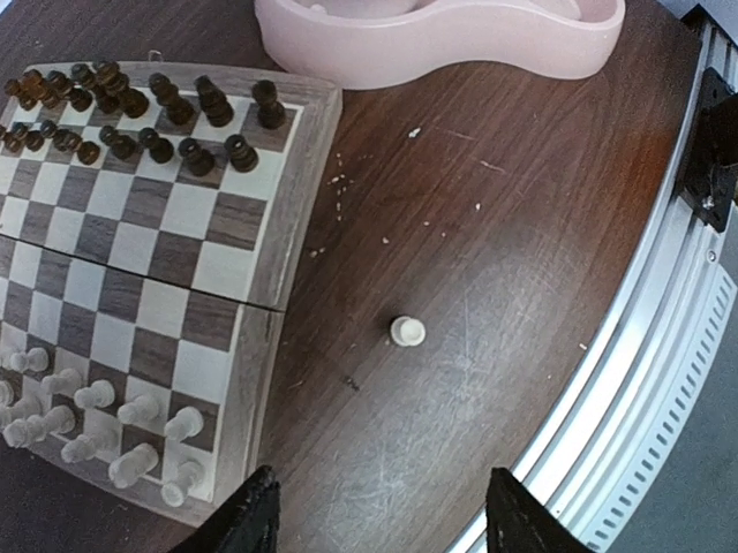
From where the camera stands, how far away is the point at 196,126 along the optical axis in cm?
20.7

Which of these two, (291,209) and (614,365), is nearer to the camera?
(291,209)

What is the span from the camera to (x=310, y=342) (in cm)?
22.7

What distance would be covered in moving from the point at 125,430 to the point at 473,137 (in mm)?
292

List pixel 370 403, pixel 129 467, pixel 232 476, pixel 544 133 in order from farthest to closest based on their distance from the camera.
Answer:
pixel 544 133 → pixel 370 403 → pixel 232 476 → pixel 129 467

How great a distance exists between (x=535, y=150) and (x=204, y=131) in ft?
0.725

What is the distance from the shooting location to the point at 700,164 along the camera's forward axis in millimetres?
257

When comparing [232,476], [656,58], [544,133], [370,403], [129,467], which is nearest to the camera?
[129,467]

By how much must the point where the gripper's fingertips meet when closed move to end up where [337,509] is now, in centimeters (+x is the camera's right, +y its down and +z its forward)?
(-2.8, 8.8, 12.6)

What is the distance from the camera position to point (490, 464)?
229 millimetres

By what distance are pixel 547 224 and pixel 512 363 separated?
0.317ft

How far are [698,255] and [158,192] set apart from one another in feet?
1.334

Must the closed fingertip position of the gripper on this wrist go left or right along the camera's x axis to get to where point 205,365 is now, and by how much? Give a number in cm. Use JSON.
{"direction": "left", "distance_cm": 9.6}

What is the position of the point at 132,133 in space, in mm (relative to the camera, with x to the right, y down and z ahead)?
(-160, -101, 203)

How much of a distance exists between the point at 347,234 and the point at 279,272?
0.052 m

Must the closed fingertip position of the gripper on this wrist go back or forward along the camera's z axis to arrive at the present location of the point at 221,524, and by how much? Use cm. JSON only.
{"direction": "back", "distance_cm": 2.9}

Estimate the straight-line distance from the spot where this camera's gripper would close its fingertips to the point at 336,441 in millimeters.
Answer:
139

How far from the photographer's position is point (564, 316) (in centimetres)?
24.1

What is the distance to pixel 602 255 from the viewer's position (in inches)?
9.72

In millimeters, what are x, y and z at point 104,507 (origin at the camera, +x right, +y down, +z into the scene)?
(-202, 160, 204)

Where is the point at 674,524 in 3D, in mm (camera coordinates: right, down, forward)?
(261, 210, 232)

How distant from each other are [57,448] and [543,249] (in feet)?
1.169

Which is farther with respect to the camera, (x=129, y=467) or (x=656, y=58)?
(x=656, y=58)

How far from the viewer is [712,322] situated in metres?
0.249

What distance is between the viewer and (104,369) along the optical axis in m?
0.190

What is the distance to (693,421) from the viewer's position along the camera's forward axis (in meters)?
0.240

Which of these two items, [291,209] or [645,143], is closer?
[291,209]
